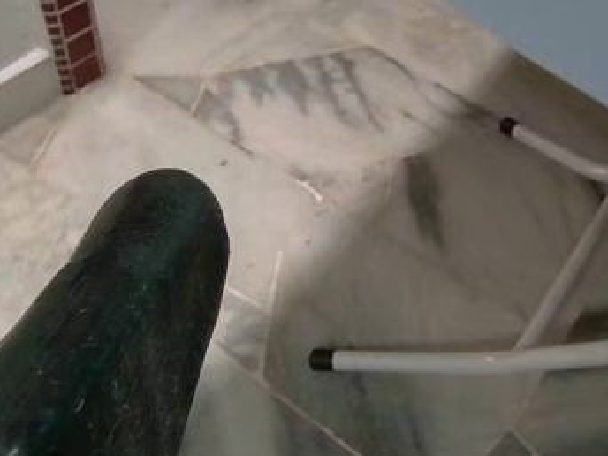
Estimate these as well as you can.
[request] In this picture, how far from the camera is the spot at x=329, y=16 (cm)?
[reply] It's 115.6 centimetres away.
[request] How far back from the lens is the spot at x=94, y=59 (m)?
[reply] It's about 1.011 metres away.
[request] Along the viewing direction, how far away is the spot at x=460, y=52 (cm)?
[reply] Looks like 114.9 centimetres.
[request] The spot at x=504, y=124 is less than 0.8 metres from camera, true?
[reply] No
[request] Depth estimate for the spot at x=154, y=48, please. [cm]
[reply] 108.3 centimetres.
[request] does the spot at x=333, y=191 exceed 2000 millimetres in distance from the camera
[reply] No
